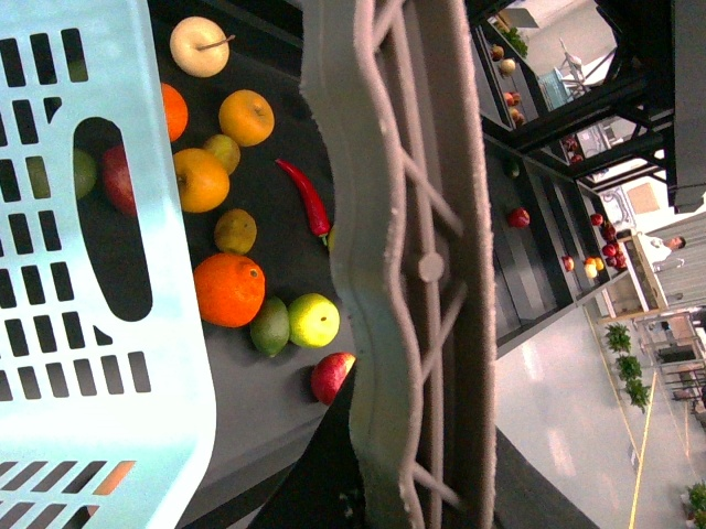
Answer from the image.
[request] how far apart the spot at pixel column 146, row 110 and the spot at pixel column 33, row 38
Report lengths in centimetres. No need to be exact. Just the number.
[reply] 6
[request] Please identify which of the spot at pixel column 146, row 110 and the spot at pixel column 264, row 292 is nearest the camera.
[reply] spot at pixel column 146, row 110
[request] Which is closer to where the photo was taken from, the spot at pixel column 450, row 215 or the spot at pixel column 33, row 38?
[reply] spot at pixel column 450, row 215
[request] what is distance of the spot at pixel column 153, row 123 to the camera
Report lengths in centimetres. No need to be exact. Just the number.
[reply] 21
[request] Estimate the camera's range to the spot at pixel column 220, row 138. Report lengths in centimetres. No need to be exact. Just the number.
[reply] 59
